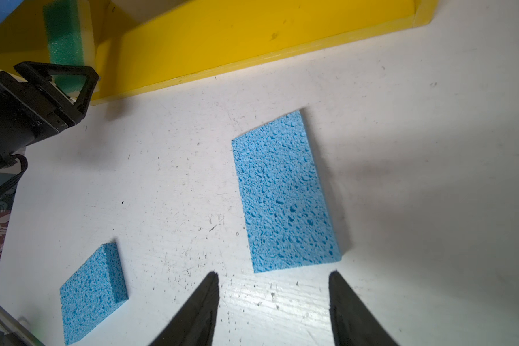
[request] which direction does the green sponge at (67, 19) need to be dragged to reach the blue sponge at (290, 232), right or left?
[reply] right
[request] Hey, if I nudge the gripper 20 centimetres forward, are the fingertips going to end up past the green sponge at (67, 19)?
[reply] no
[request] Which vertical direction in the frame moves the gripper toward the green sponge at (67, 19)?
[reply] up
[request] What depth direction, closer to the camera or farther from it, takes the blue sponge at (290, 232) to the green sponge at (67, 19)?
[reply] farther
